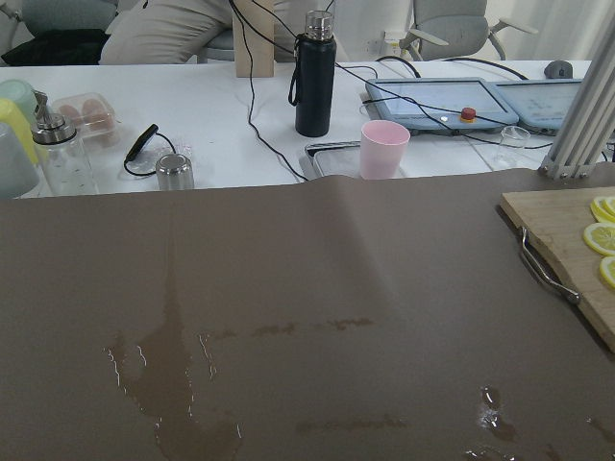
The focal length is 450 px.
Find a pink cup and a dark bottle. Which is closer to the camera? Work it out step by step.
Pink cup: pixel (385, 138), depth: about 70.1 cm
Dark bottle: pixel (314, 48), depth: about 79.8 cm
Compare the depths: 70.1 < 79.8
Answer: pink cup
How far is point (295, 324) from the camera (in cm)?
43.9
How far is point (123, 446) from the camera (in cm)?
34.4
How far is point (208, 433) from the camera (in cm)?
35.5
